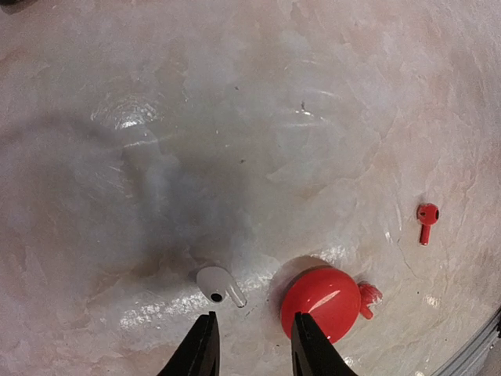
### Suppose something hits the greyish-white earbud seen at (216, 282) on the side next to the red earbud seen at (428, 213). Does the greyish-white earbud seen at (216, 282) move right or left in the image?
left

### To close the gap between the red earbud seen at (428, 213) and the greyish-white earbud seen at (216, 282) by moving only the greyish-white earbud seen at (216, 282), which way should the arm slide it in the image, left or right?
right

### Compared with the red earbud seen at (428, 213), does the greyish-white earbud seen at (216, 282) have more room between it and the photo's bottom edge?
no

